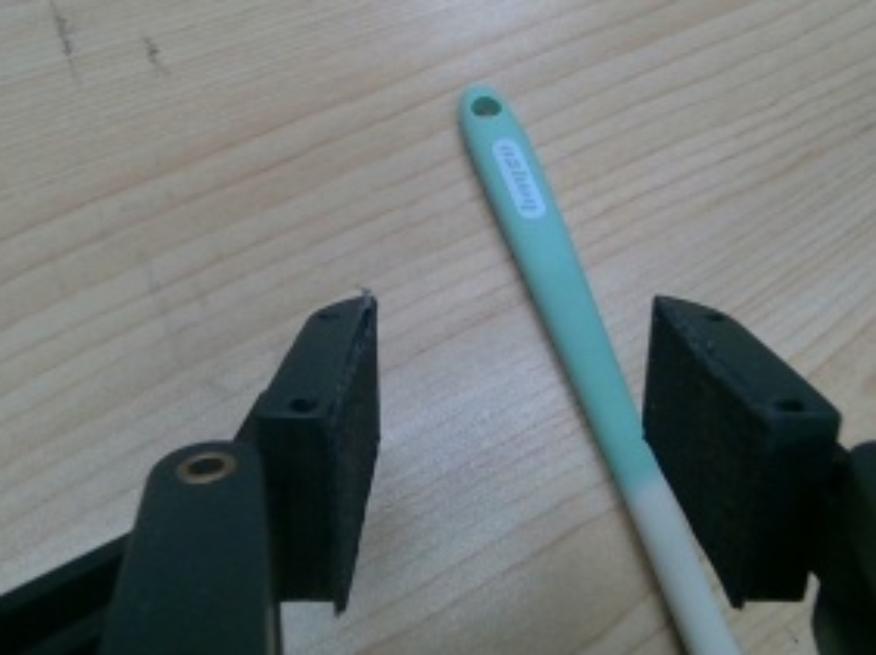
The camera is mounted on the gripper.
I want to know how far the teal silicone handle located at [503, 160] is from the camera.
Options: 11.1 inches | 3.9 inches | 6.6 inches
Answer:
6.6 inches
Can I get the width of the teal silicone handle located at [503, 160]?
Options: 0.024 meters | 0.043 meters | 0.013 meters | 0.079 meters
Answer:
0.013 meters
